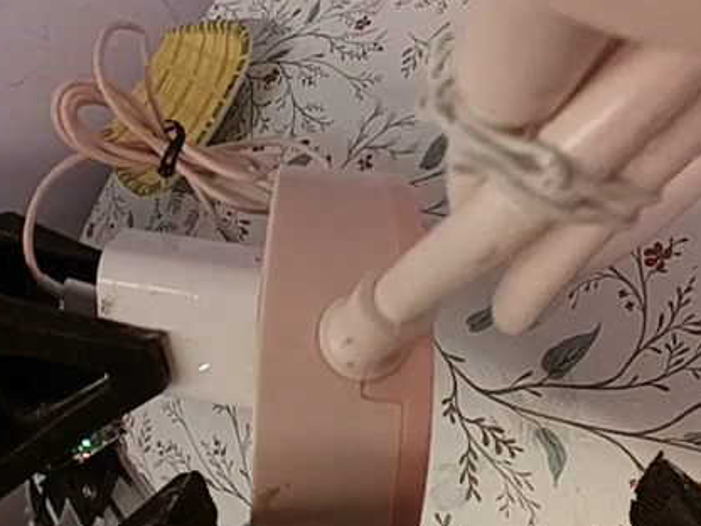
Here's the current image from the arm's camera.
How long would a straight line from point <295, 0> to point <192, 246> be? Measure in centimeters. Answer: Approximately 39.9 centimetres.
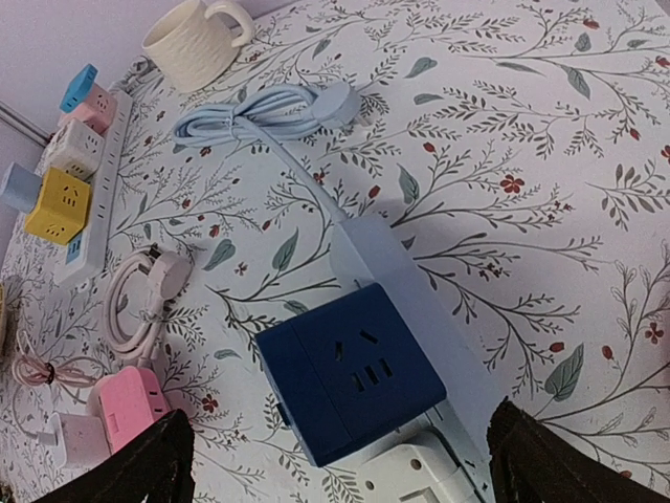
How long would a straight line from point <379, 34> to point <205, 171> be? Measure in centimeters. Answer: Approximately 21.4 centimetres.
